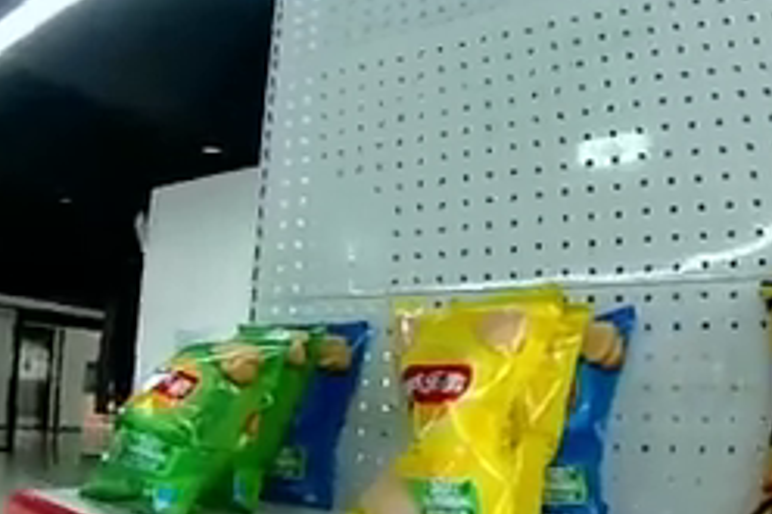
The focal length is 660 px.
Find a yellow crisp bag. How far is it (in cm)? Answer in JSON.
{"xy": [440, 512], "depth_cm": 35.7}
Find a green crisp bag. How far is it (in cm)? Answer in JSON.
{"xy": [182, 428], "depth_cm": 49.6}
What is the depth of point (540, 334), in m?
0.401
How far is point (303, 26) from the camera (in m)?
0.779
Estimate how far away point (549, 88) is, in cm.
57.0
